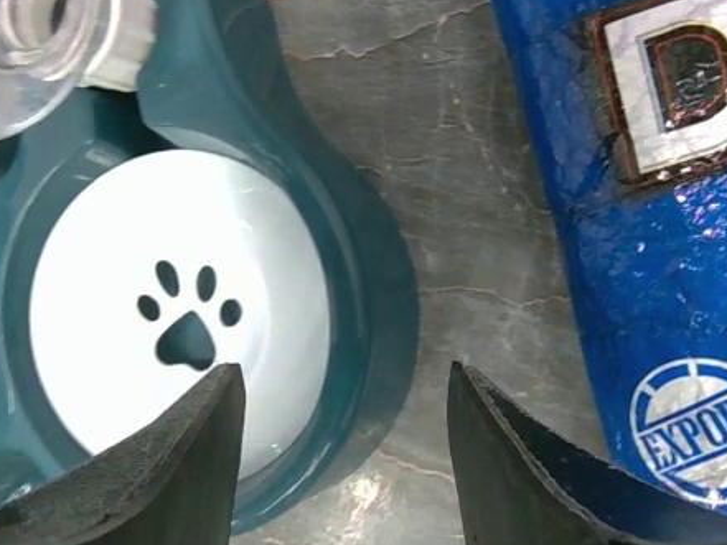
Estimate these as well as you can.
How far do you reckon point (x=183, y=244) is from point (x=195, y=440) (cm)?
10.2 cm.
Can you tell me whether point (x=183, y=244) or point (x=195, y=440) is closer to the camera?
Point (x=195, y=440).
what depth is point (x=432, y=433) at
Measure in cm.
19.1 cm.
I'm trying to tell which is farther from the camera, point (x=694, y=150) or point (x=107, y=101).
Point (x=107, y=101).
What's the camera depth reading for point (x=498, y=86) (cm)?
18.4 cm.
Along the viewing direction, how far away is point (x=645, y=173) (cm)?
13.9 cm.
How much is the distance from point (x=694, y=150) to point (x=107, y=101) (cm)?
14.1 cm.
